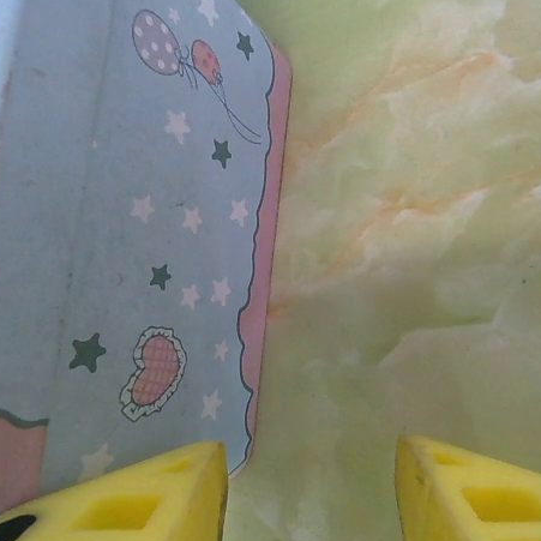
Tell me which way, left or right, the TCP should go for the cartoon tin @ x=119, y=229. Left
What is the depth gap between the gripper fingertips and the cartoon tin, along the approach direction only in cm? ~1.0 centimeters
Should the arm shift up or down, in the image from its camera, to be aimed at the cartoon tin? Up
